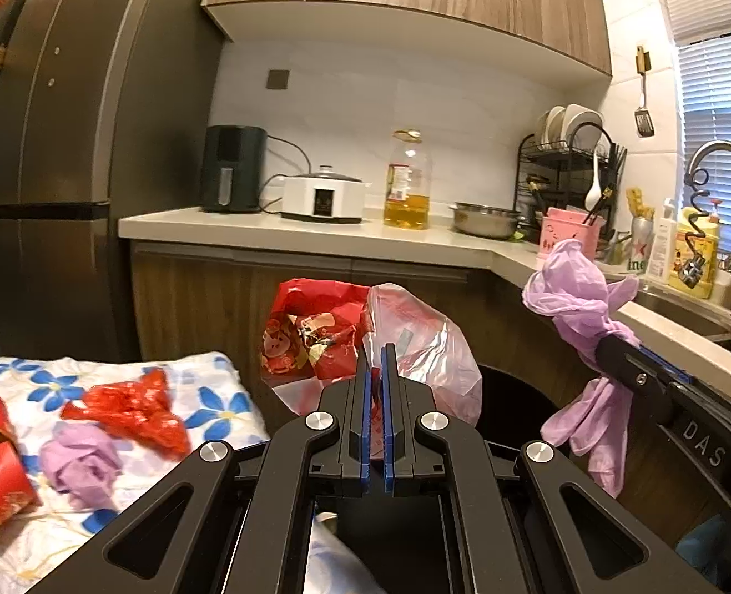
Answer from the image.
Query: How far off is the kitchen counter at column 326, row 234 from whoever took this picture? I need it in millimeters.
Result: 770 millimeters
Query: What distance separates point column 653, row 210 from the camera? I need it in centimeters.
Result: 72.7 centimeters
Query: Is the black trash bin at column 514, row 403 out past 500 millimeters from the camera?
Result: no
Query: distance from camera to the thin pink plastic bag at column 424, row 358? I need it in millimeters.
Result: 135 millimeters
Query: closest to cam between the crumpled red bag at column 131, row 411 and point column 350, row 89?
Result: the crumpled red bag at column 131, row 411
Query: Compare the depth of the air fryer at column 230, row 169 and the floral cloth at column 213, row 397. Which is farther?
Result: the air fryer
